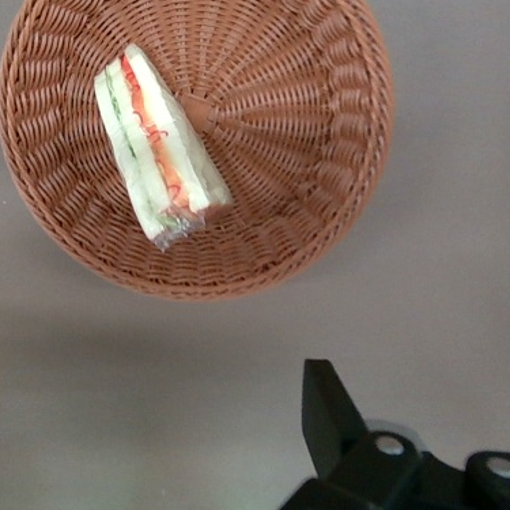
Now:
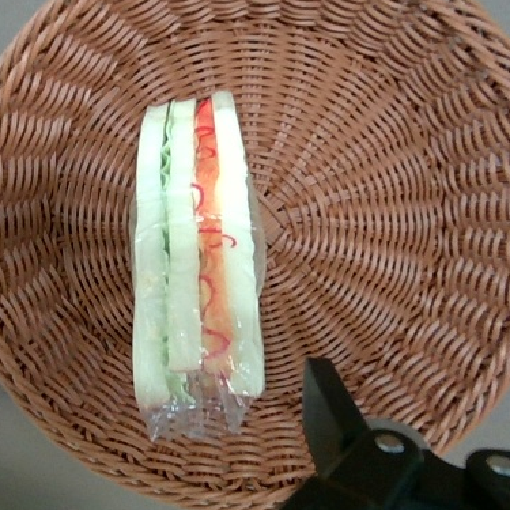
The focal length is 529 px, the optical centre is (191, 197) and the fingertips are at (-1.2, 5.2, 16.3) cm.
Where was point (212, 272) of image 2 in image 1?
[160, 155]
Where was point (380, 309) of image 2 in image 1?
[293, 160]
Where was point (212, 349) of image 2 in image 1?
[173, 194]
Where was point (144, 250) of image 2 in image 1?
[122, 160]
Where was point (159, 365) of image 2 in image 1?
[151, 215]
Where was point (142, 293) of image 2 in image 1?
[129, 183]
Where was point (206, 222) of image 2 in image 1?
[148, 130]
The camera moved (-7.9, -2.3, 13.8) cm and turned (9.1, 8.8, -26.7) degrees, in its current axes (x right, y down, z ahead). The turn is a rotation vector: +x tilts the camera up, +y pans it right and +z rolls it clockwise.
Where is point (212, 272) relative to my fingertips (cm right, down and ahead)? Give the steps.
Match in image 1: (160, 155)
Lens distortion: small
Corrected for the turn = (160, 155) rotated by (-9.1, -8.8, 26.7) degrees = (83, 208)
Shift in x = 83 − 212 = -129 px
Pixels from centre = 83 − 191 = -108 px
Depth = (focal length × move right − pixels from centre × move ahead) / shift = (529 × (-7.9) − (-108) × 13.8) / (-129) = (-4179.1 − (-1490.4)) / (-129) = -2688.7 / (-129) = 20.8 cm
Right of the camera = (x − centre x) × depth / focal length = (212 − 191) × 20.8 / 529 = 0.8 cm
Down from the camera = (y − centre y) × depth / focal length = (272 − 197) × 20.8 / 529 = 2.9 cm
From the fingertips = (right, down, depth) − fingertips = (0.8, 2.9, 20.8) − (-1.2, 5.2, 16.3) = (2.0, -2.3, 4.5) cm
Between the fingers? no
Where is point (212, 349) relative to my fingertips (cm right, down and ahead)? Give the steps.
Match in image 1: (173, 194)
Lens distortion: small
Corrected for the turn = (173, 194) rotated by (-9.1, -8.8, 26.7) degrees = (77, 249)
Shift in x = 77 − 212 = -135 px
Pixels from centre = 77 − 191 = -114 px
Depth = (focal length × move right − pixels from centre × move ahead) / shift = (529 × (-7.9) − (-114) × 13.8) / (-135) = (-4179.1 − (-1573.2)) / (-135) = -2605.9 / (-135) = 19.3 cm
Right of the camera = (x − centre x) × depth / focal length = (212 − 191) × 19.3 / 529 = 0.8 cm
Down from the camera = (y − centre y) × depth / focal length = (349 − 197) × 19.3 / 529 = 5.5 cm
From the fingertips = (right, down, depth) − fingertips = (0.8, 5.5, 19.3) − (-1.2, 5.2, 16.3) = (2.0, 0.3, 3.0) cm
Between the fingers? no
